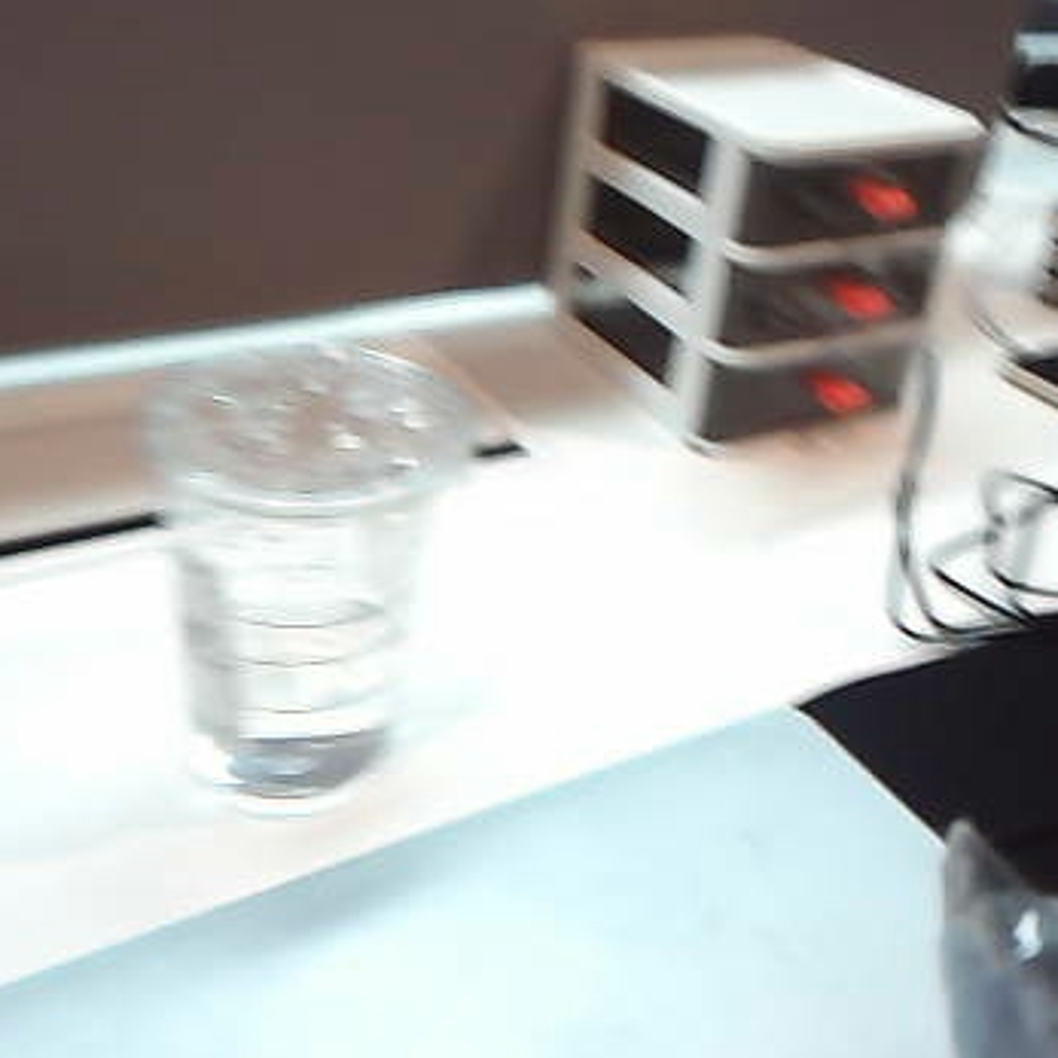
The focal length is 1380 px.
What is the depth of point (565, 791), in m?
0.408
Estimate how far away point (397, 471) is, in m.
0.374
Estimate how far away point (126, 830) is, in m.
0.405
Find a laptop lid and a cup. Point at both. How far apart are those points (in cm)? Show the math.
Laptop lid: pixel (541, 916), depth ~ 36.5 cm
Cup: pixel (294, 562), depth ~ 37.0 cm
Gap in the image plane ~ 11.3 cm
Depth gap = 37.0 - 36.5 = 0.5 cm
Distance = sqrt(gap in the image plane**2 + depth gap**2) = sqrt(11.3**2 + 0.5**2) = 11.3 cm
